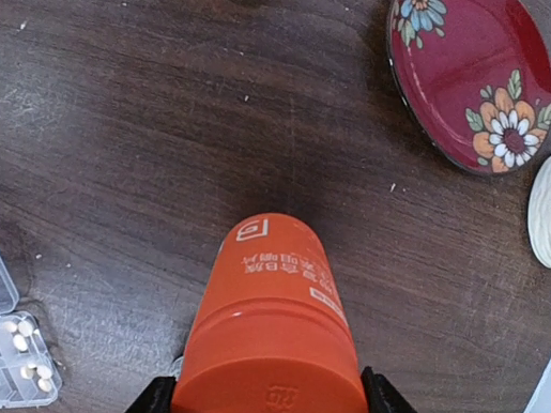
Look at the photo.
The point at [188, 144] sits 20.3 centimetres from the camera.
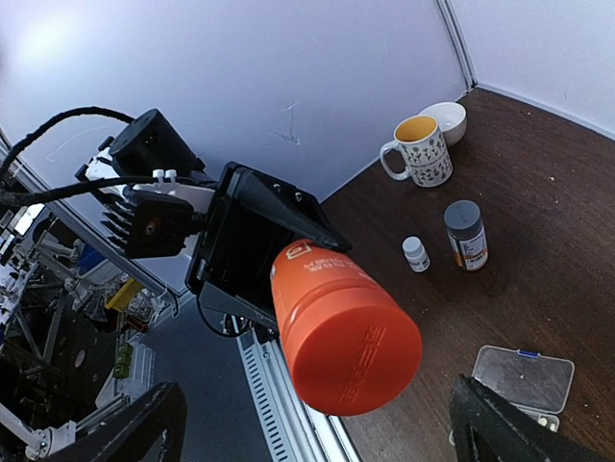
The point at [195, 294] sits 22.5 centimetres from the camera.
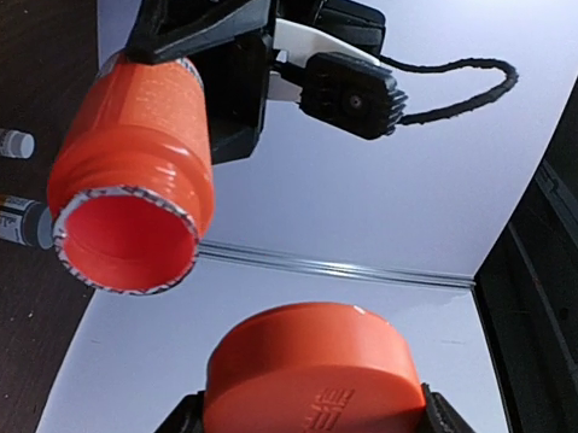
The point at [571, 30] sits 60.3 centimetres from the camera.
